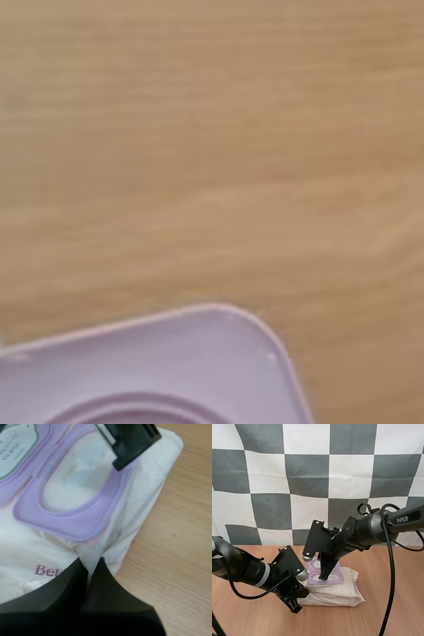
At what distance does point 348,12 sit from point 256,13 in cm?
3.2

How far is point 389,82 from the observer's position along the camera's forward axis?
0.872 feet

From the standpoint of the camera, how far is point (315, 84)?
255mm

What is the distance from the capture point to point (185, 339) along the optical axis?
0.438ft

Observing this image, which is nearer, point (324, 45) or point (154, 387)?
point (154, 387)

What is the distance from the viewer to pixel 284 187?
0.788ft

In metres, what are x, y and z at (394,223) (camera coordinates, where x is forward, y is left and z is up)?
(0.249, -0.054, -0.003)

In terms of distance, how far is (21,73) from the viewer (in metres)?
0.224

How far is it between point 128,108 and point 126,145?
11mm

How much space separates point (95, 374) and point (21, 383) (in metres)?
0.011

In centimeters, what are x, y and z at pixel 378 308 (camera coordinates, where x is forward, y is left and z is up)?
(23.8, -4.7, -2.7)

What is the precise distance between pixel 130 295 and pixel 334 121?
8.3 cm

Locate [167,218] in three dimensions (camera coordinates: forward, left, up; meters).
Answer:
(0.225, 0.011, -0.002)

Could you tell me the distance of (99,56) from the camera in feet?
0.766

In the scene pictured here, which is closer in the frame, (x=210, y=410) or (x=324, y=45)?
(x=210, y=410)

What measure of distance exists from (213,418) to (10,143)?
0.108 m

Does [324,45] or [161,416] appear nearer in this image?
[161,416]

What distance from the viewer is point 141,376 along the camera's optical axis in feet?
0.427

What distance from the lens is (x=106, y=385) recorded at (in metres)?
0.128

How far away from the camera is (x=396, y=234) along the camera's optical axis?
24.8 cm

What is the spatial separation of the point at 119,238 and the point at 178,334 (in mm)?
88
